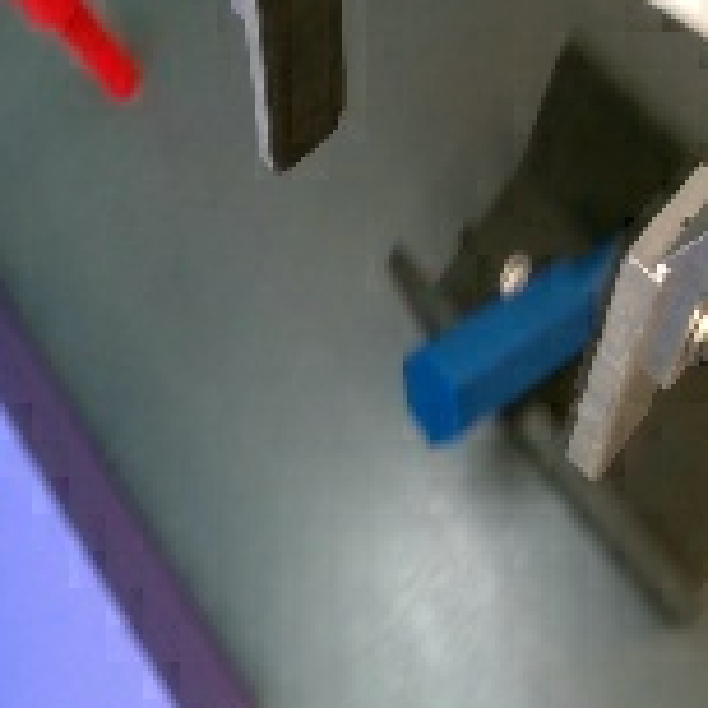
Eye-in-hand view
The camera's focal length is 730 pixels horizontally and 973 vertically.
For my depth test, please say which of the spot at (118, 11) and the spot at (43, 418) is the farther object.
The spot at (118, 11)
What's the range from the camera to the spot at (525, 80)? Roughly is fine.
284 mm
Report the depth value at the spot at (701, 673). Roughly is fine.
225 mm
